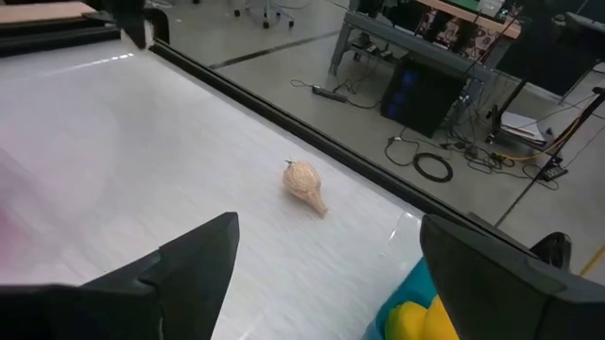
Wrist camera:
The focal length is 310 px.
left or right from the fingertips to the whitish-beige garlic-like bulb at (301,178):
left
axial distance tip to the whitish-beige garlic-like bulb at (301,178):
22.9 cm
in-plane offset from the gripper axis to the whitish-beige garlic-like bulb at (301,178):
left by 1.4 cm, down by 7.5 cm
